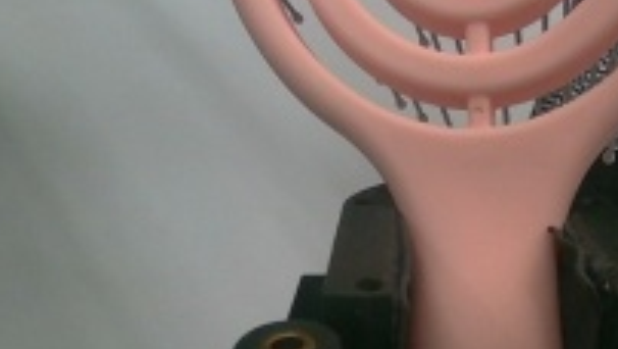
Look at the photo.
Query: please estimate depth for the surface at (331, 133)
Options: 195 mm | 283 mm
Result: 283 mm
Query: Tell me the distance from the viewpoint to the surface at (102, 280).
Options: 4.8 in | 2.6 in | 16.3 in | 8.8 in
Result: 8.8 in
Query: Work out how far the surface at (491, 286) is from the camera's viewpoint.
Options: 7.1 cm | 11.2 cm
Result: 7.1 cm
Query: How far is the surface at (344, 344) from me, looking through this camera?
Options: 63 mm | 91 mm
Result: 63 mm
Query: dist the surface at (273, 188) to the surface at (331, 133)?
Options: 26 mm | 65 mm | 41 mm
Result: 41 mm
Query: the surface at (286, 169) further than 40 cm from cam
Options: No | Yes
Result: No
